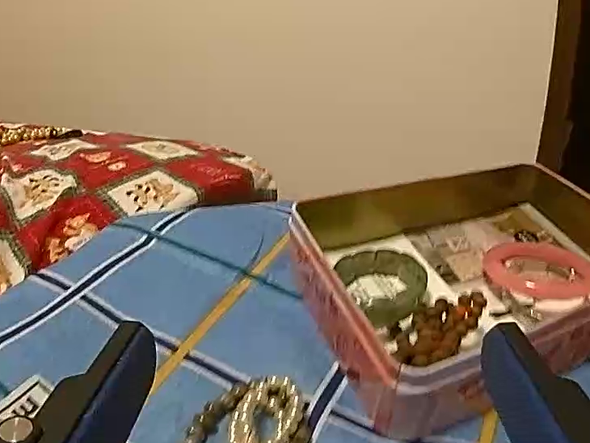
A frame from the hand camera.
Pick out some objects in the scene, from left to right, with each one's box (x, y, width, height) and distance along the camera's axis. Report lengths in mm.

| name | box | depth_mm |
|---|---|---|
| green bangle | [334, 249, 94, 79] | 255 |
| brown bead bracelet | [392, 292, 95, 75] | 234 |

